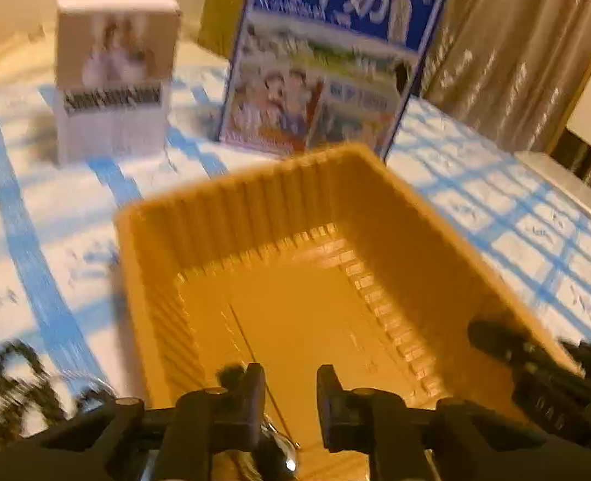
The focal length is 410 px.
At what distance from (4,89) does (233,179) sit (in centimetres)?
57.6

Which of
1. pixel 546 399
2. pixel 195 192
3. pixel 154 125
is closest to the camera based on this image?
pixel 546 399

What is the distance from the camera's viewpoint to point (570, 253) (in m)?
0.56

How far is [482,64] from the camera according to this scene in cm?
159.6

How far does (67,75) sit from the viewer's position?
0.35 metres

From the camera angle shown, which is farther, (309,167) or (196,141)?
(196,141)

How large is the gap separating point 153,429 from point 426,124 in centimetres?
89.3

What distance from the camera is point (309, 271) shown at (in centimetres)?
33.8

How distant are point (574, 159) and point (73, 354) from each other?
172.8 centimetres

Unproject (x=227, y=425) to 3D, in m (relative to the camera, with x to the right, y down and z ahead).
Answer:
(-0.016, 0.042, 0.086)

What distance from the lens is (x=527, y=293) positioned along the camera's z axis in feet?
1.41

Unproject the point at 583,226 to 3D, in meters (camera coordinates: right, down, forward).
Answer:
(0.581, -0.040, 0.679)

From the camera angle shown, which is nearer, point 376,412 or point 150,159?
point 376,412

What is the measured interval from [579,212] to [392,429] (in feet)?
2.97

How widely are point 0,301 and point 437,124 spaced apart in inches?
35.16

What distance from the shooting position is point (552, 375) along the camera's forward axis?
0.512 feet

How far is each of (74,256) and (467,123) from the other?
6.037ft

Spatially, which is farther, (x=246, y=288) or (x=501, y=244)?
(x=501, y=244)

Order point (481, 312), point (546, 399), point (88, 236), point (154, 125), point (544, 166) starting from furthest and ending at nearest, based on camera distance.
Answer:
point (544, 166) > point (154, 125) > point (88, 236) > point (481, 312) > point (546, 399)

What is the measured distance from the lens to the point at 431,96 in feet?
6.03

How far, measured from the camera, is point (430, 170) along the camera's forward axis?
0.64 m

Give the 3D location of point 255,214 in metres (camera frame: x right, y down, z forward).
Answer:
(-0.033, -0.021, 0.332)

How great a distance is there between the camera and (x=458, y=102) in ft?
5.78
